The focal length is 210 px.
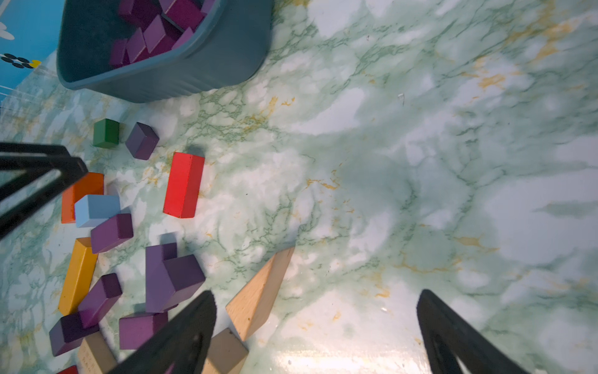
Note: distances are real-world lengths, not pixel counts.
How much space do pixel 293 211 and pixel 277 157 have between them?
0.05 m

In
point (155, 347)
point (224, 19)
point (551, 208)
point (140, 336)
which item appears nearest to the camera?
point (155, 347)

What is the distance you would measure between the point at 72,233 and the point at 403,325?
438mm

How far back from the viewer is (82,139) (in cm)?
31.7

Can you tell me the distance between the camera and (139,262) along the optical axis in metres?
0.24

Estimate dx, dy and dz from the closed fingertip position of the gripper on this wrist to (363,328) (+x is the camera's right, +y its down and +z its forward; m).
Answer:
(0.037, 0.044, 0.051)

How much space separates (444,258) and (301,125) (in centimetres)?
13.8

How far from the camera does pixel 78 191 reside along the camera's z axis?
26.1 centimetres

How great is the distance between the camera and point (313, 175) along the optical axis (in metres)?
0.17

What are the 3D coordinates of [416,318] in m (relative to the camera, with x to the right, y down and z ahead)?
(0.068, 0.082, 0.135)

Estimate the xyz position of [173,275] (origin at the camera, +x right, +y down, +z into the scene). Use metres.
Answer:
(-0.119, 0.075, 0.182)

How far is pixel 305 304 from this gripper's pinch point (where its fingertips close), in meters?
0.08

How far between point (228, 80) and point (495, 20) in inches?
8.12

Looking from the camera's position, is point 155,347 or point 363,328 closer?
point 155,347

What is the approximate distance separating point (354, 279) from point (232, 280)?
0.365 feet

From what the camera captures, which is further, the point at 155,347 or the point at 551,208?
the point at 551,208

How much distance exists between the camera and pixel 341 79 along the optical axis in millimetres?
171

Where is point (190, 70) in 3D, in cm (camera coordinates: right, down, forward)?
(-10.0, -8.7, 17.4)

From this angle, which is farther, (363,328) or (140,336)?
(140,336)

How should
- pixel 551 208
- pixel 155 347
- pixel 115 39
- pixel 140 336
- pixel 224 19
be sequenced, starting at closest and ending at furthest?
pixel 155 347
pixel 551 208
pixel 224 19
pixel 140 336
pixel 115 39

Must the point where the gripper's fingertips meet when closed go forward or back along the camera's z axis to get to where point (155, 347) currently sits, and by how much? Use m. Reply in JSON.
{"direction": "back", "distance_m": 0.025}

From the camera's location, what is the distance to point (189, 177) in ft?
0.67

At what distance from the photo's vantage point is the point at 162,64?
0.16 m

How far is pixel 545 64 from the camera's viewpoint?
125 mm

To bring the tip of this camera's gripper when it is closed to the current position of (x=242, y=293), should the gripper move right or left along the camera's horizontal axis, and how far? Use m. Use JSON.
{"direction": "left", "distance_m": 0.049}

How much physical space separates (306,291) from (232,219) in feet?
0.30

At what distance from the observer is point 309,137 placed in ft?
0.58
